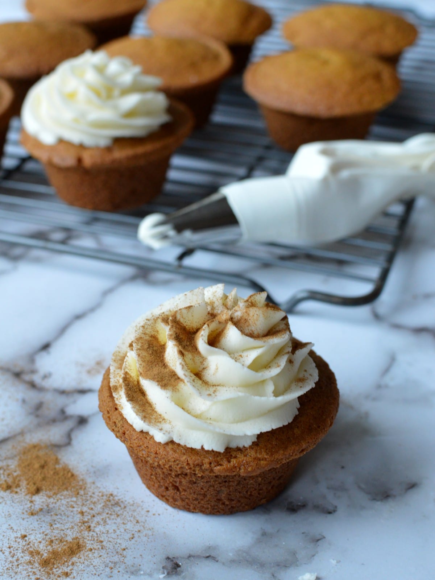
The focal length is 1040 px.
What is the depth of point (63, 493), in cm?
33.2
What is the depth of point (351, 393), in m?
0.371
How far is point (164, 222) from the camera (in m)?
0.414
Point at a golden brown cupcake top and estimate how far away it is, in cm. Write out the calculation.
Location: (322, 82)
Edge pixels: (243, 80), (399, 85)
Size in pixels = √((399 − 243)² + (85 − 80)²) = 156 px
Actual size ≈ 7.3 cm
Depth = focal length × actual size / size in pixels = 1040 × 7.3 / 156 = 48.7 cm
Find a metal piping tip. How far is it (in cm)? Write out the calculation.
Location: (192, 224)
Edge pixels: (137, 233), (236, 219)
Size in pixels = √((236 − 137)² + (233 − 219)²) = 100 px
Actual size ≈ 4.0 cm
Depth = focal length × actual size / size in pixels = 1040 × 4.0 / 100 = 41.6 cm
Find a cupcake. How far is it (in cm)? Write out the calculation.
Location: (217, 400)
Edge pixels: (112, 356), (318, 441)
Size in pixels = √((318 − 112)² + (441 − 356)²) = 223 px
Actual size ≈ 6.7 cm
Depth = focal length × actual size / size in pixels = 1040 × 6.7 / 223 = 31.2 cm
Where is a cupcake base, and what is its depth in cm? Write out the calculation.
Location: (227, 465)
Edge pixels: (139, 471), (324, 434)
Size in pixels = √((324 − 139)² + (471 − 434)²) = 189 px
Actual size ≈ 5.8 cm
Depth = focal length × actual size / size in pixels = 1040 × 5.8 / 189 = 31.9 cm
